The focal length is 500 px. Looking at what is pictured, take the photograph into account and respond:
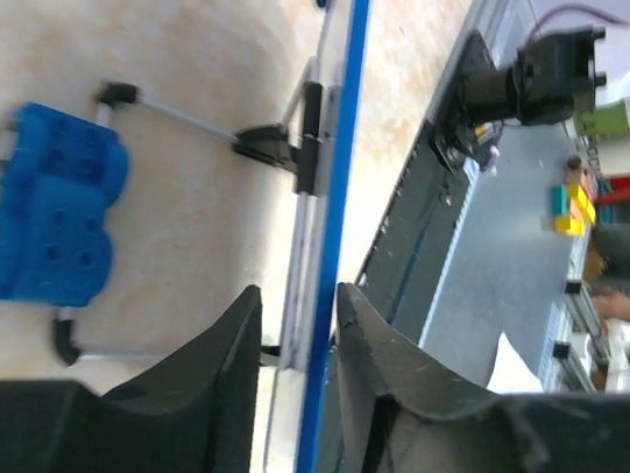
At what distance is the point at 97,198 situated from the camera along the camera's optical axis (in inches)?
9.58

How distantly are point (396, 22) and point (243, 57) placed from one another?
22.3 cm

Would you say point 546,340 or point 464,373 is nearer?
point 464,373

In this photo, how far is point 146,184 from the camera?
301 millimetres

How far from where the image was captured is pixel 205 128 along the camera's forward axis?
1.090 feet

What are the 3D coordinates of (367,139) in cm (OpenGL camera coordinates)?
(4.9, 9.1, -47.3)

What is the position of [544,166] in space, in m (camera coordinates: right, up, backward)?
(0.380, 0.117, -0.842)

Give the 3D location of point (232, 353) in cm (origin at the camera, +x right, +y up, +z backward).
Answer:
(-1.5, -2.1, -9.2)

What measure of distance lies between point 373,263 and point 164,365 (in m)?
0.397

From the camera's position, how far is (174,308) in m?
0.315

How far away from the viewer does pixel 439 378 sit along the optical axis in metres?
0.083

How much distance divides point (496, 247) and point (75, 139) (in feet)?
1.888

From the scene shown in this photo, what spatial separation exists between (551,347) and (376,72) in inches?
23.77

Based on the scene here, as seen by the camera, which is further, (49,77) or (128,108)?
(128,108)

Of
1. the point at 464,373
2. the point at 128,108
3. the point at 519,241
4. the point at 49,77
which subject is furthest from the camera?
the point at 519,241

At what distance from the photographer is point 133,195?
0.294m

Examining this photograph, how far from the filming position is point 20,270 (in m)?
0.216

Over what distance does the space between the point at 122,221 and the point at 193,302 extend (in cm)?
7.1

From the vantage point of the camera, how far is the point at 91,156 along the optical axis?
0.254 meters

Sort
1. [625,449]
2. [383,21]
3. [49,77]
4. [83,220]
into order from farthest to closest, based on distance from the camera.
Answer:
[383,21] > [49,77] > [83,220] > [625,449]

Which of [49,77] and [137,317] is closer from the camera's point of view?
[49,77]

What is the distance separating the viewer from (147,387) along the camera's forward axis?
0.074 m

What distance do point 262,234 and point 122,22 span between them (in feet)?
0.547
